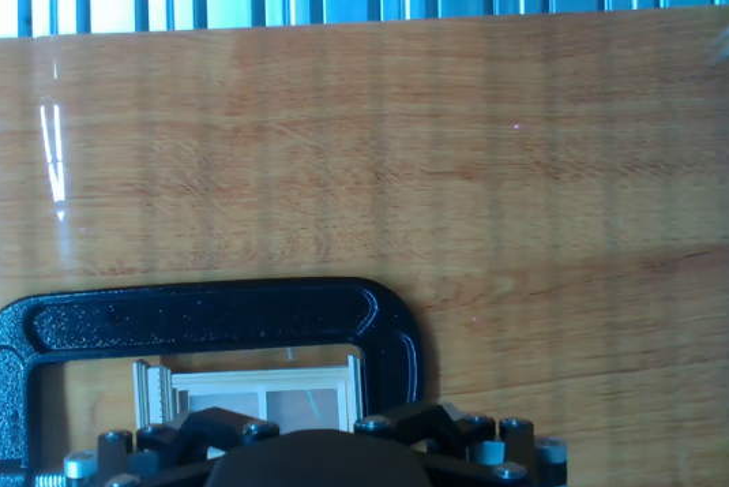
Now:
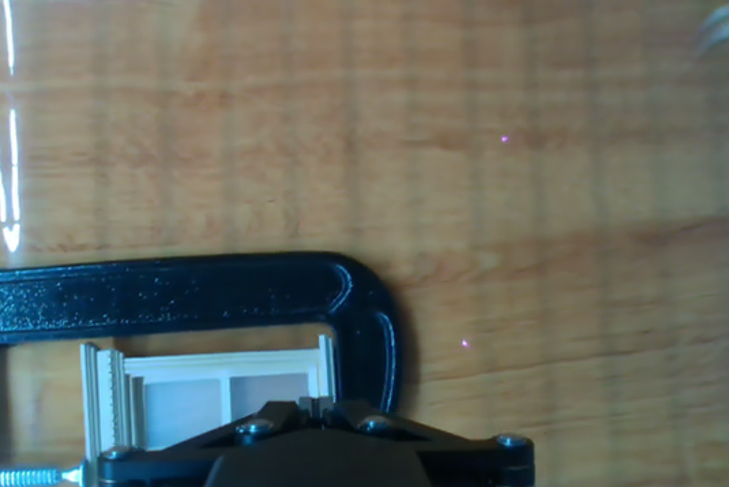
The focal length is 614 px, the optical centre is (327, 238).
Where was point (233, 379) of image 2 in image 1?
[269, 394]
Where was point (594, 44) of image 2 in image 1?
[611, 79]
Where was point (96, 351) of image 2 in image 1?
[146, 368]
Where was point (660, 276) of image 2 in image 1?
[664, 300]
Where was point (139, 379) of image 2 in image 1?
[184, 393]
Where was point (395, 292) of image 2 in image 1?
[418, 314]
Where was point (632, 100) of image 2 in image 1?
[646, 133]
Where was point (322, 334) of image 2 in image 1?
[351, 354]
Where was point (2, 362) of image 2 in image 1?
[60, 376]
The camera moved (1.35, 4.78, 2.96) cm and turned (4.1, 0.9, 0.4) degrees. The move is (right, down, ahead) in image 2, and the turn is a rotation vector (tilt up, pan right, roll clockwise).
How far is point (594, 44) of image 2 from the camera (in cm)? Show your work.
Same point in image 1: (611, 79)
Lens distortion: small
Corrected for the turn = (611, 79) rotated by (-4.1, -0.9, -0.4) degrees = (594, 124)
Shift in y = 124 - 44 = 80 px
Pixels from centre = 124 - 238 = -114 px
Depth = (focal length * move down - pixels from centre * move ahead) / shift = (614 * 4.78 - (-114) * 2.96) / 80 = (2934.92 - (-337.44)) / 80 = 3272.36 / 80 = 40.9 cm
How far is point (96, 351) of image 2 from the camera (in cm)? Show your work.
Same point in image 1: (146, 368)
Lens distortion: small
Corrected for the turn = (146, 368) rotated by (-4.1, -0.9, -0.4) degrees = (133, 417)
Shift in y = 417 - 351 = 66 px
Pixels from centre = 417 - 238 = 179 px
Depth = (focal length * move down - pixels from centre * move ahead) / shift = (614 * 4.78 - 179 * 2.96) / 66 = (2934.92 - 529.84) / 66 = 2405.08 / 66 = 36.4 cm
